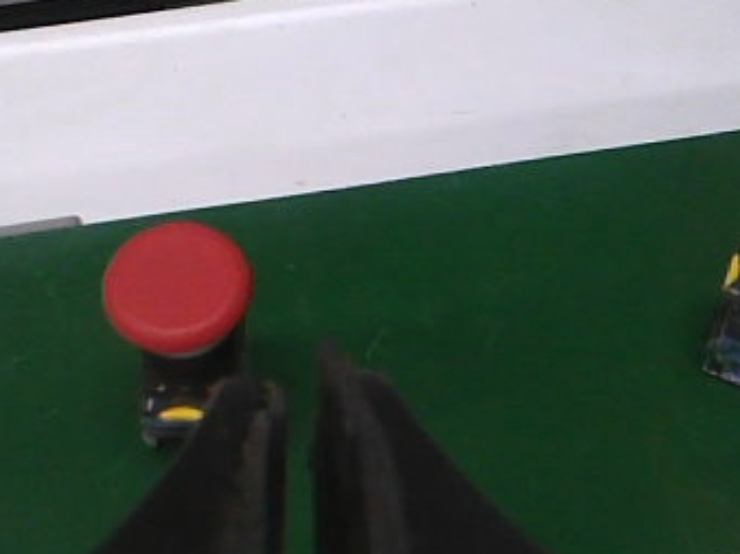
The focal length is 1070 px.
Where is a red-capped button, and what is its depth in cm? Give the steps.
Location: (178, 281)
Edges: (115, 256), (238, 318)
Apparent size = √((238 - 115)² + (318 - 256)²) = 138 px
True size ≈ 3.8 cm
Depth = focal length · true size / apparent size = 1070 · 3.8 / 138 = 29.5 cm
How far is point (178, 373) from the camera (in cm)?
30.4
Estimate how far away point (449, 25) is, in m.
0.519
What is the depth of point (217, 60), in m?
0.508
